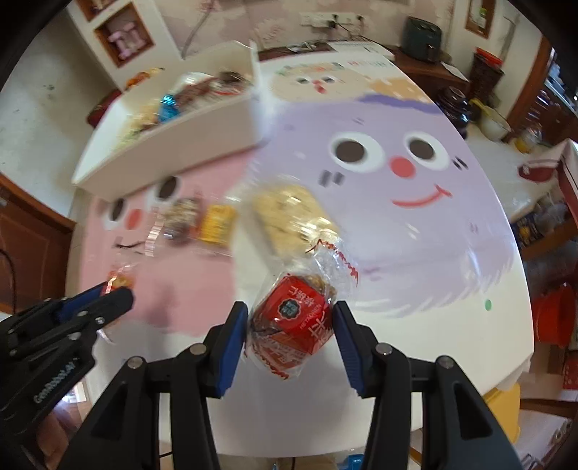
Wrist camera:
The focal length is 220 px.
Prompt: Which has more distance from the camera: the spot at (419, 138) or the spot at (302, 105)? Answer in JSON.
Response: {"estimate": "spot at (302, 105)"}

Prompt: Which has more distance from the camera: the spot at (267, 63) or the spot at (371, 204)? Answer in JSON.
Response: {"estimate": "spot at (267, 63)"}

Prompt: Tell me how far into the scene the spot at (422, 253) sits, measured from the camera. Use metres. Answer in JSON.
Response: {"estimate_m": 0.187}

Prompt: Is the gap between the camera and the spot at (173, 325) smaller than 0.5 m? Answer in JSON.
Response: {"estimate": true}

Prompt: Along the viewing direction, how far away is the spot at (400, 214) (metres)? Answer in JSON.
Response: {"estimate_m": 0.203}

